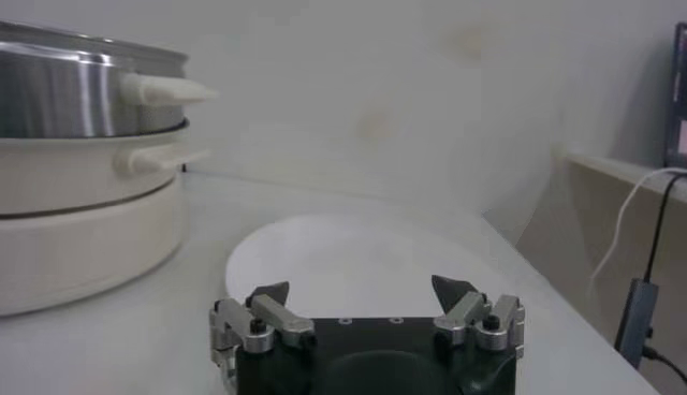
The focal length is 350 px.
> the depth at the spot at pixel column 655, row 244?
Options: 30.2 centimeters | 70.1 centimeters | 46.0 centimeters | 106.8 centimeters
46.0 centimeters
> What is the depth value of the spot at pixel column 63, row 318?
Options: 15.2 centimeters | 29.6 centimeters
29.6 centimeters
> how far away is the spot at pixel column 359, row 49 from the spot at pixel column 288, row 89
Options: 8.7 centimeters | 5.1 centimeters | 15.0 centimeters
15.0 centimeters
> In terms of depth, which comes first from the camera: the spot at pixel column 671, row 228 or the spot at pixel column 564, row 288?
Options: the spot at pixel column 671, row 228 | the spot at pixel column 564, row 288
the spot at pixel column 671, row 228
> Estimate the camera's range to the spot at pixel column 359, row 49.
Options: 44.0 centimeters | 64.5 centimeters
64.5 centimeters
> Estimate the distance from the camera to the spot at pixel column 639, row 156.
Options: 21.4 centimeters | 70.7 centimeters | 38.9 centimeters
70.7 centimeters
> distance from camera to the spot at pixel column 288, row 89?
Options: 45.5 centimeters | 66.7 centimeters | 31.0 centimeters
66.7 centimeters
